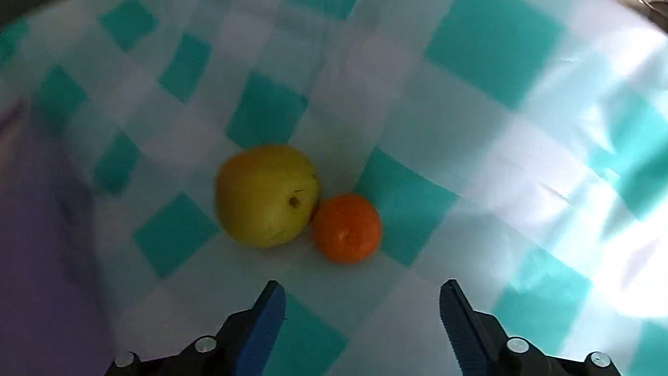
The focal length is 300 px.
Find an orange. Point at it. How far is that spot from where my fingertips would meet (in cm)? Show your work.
Where the fingertips would meet: pixel (365, 294), depth ~ 12.9 cm
Orange: pixel (346, 228), depth ~ 16.0 cm
Forward = object depth - fingertip depth = 16.0 - 12.9 = 3.1 cm
Right of the fingertips ~ -1.0 cm
Down from the fingertips ~ -2.8 cm
Distance = sqrt(forward**2 + right**2 + down**2) = sqrt(3.1**2 + (-1.0)**2 + (-2.8)**2) = 4.3 cm
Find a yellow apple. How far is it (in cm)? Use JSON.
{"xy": [268, 195], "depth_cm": 14.9}
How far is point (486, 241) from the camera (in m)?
0.173
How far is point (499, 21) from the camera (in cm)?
12.1
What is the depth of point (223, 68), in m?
0.206
